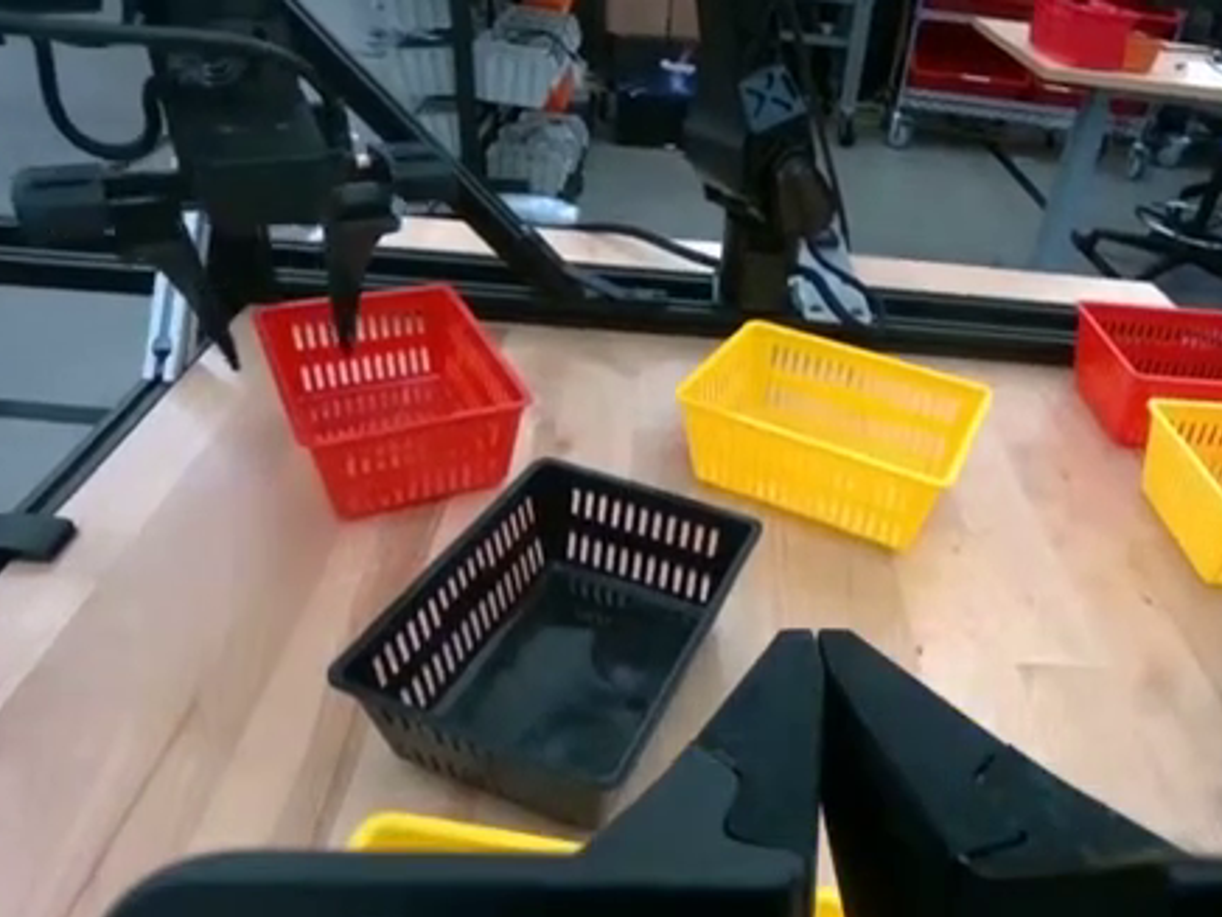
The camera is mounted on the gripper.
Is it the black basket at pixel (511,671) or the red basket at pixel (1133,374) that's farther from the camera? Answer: the red basket
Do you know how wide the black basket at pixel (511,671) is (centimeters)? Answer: 11.1 centimeters
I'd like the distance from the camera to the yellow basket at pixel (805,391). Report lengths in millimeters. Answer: 558 millimeters
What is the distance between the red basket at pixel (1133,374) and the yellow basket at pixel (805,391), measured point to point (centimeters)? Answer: 20.0 centimeters
